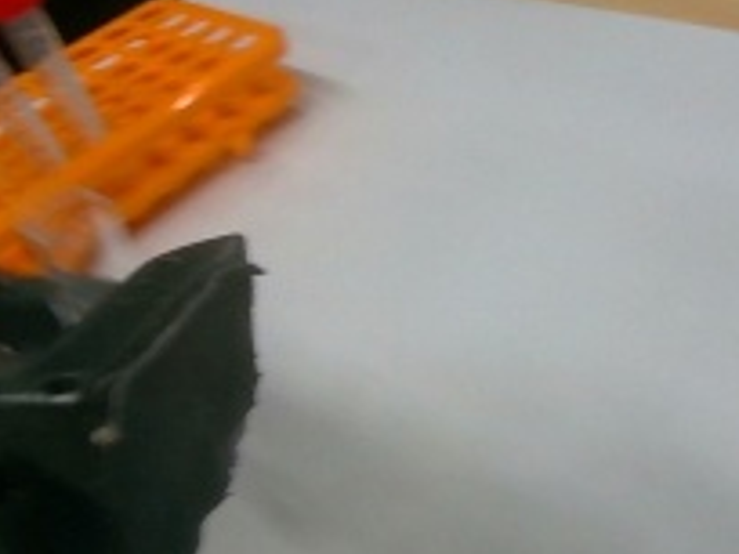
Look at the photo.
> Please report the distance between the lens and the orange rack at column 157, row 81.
40.6 centimetres
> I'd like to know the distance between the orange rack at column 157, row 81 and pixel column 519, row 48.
19.1 centimetres
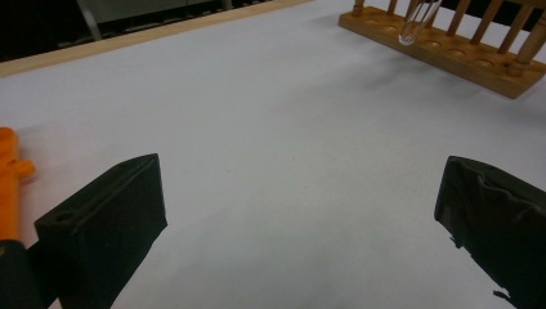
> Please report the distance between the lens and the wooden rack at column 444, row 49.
31.8 centimetres
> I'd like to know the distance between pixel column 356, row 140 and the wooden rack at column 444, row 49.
19.0 centimetres
